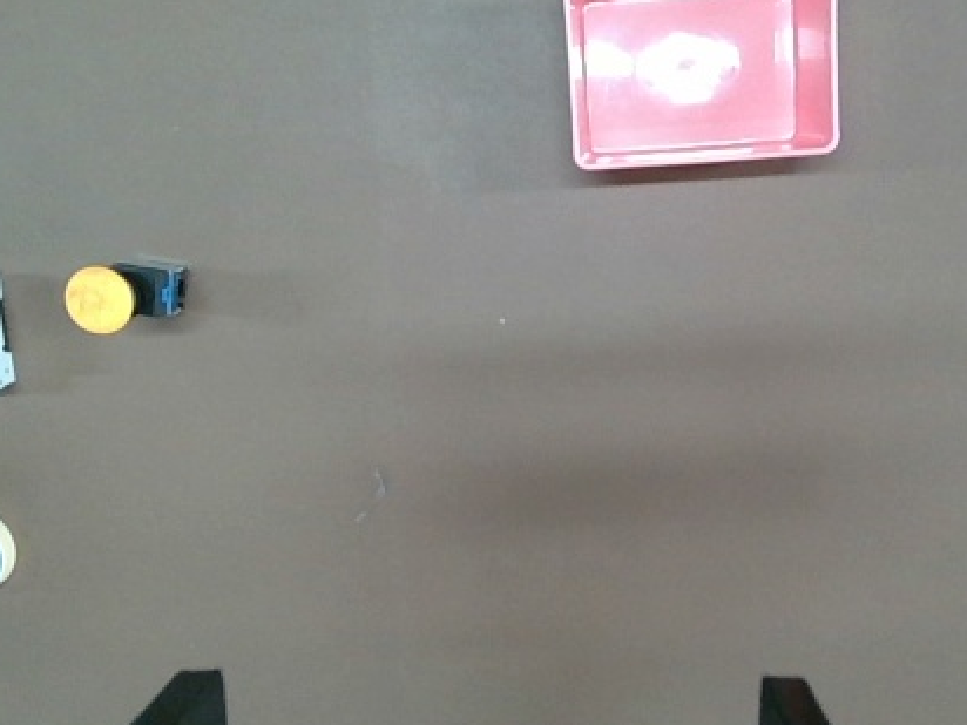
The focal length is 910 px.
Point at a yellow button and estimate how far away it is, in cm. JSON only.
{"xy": [99, 296], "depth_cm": 51.5}
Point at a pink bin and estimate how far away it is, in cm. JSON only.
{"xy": [700, 50], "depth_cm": 54.8}
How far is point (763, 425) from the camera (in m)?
0.598
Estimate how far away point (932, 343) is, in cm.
58.3
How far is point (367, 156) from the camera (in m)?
0.570
